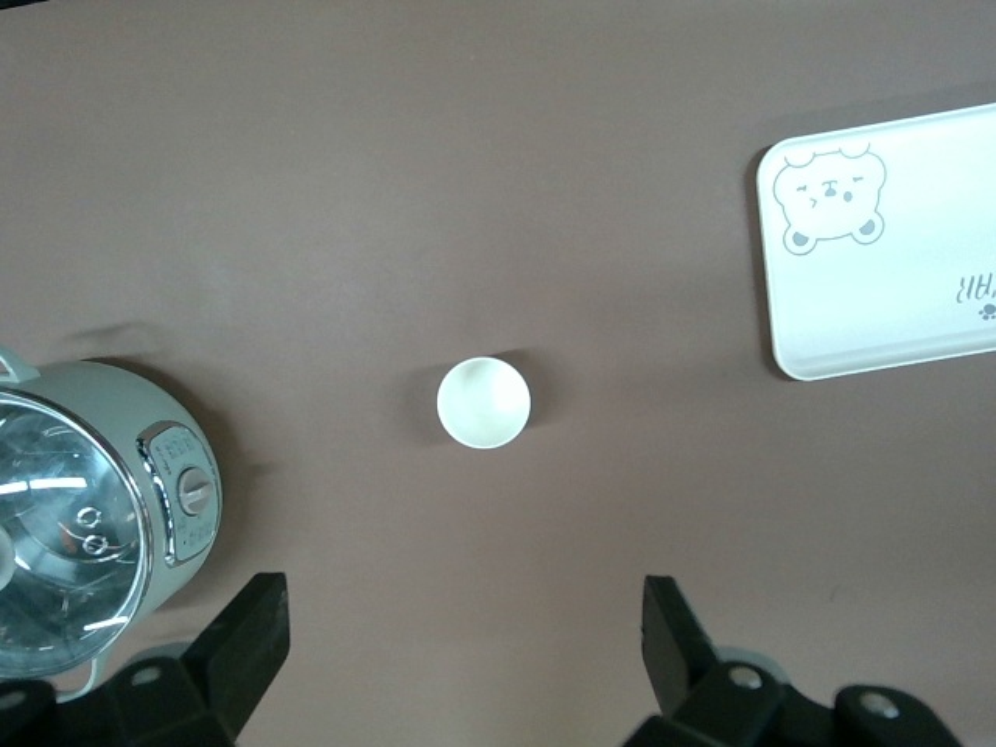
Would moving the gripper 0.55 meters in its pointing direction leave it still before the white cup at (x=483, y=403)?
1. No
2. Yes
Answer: 1
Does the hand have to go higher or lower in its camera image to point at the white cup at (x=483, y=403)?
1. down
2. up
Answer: 2
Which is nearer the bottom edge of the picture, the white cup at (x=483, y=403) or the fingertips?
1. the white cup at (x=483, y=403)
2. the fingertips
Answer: 2
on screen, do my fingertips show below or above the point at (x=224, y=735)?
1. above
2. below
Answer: 1
